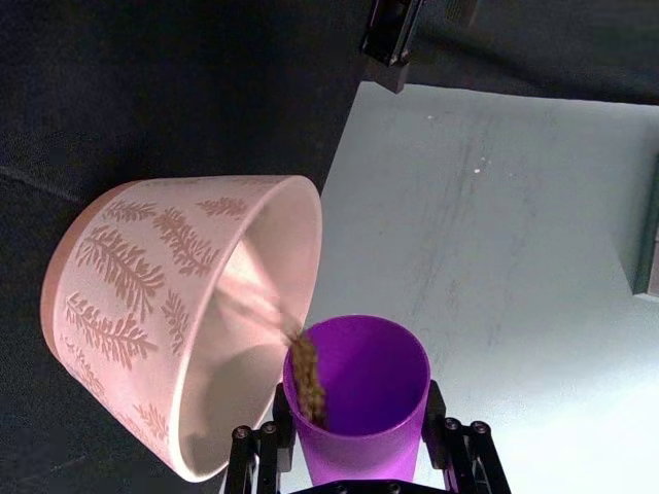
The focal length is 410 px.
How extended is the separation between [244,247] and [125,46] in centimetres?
11.4

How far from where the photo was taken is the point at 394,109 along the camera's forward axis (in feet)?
2.636

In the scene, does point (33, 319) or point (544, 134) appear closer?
point (33, 319)

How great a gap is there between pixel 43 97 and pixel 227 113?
119mm

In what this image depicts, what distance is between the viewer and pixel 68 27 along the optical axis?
0.447 ft

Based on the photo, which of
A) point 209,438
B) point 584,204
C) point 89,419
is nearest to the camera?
point 209,438

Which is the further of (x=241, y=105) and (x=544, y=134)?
(x=544, y=134)

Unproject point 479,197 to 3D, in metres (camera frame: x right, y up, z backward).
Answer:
(0.275, 0.092, -0.739)

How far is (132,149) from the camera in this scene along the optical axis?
179 millimetres

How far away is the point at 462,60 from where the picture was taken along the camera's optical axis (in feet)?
2.257

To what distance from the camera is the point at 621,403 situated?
632mm

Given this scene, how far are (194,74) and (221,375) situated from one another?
160mm

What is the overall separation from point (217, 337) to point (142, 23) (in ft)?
0.529

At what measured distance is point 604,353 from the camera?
2.136ft

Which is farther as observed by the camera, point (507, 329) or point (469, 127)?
point (469, 127)

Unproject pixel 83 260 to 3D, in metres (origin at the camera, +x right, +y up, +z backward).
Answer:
(-0.089, -0.005, -0.146)

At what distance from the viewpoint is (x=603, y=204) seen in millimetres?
700

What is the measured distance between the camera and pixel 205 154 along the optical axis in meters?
0.235

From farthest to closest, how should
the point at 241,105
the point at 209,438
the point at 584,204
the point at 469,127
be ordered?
the point at 469,127 > the point at 584,204 > the point at 241,105 > the point at 209,438

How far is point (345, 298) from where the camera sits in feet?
2.429

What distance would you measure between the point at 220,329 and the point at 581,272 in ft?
2.178

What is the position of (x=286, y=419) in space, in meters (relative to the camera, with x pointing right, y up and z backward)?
(-0.015, -0.062, -0.145)

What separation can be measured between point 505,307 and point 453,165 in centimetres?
27.4
